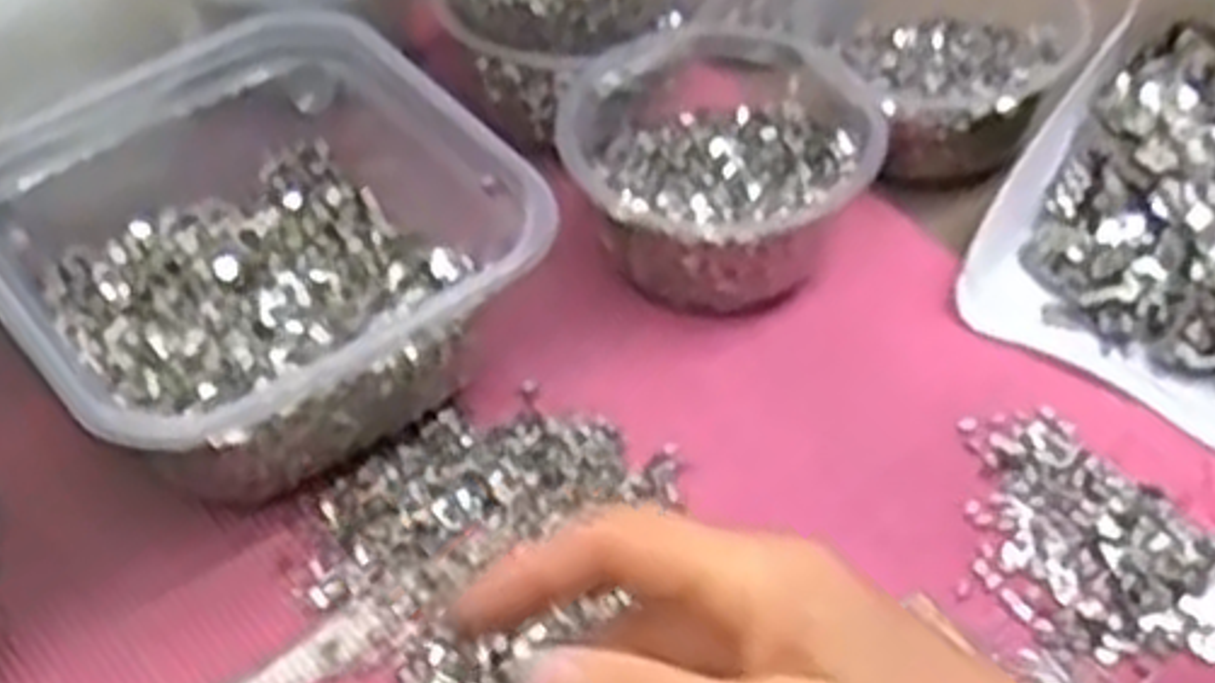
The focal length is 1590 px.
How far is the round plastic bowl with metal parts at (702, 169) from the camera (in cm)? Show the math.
Edge pixels: (555, 144), (888, 144)
Physical size ≈ 12.7 cm
Size in the image = 888 - 555 = 333 px
Depth = focal length × physical size / size in the image = 1590 × 12.7 / 333 = 60.6 cm
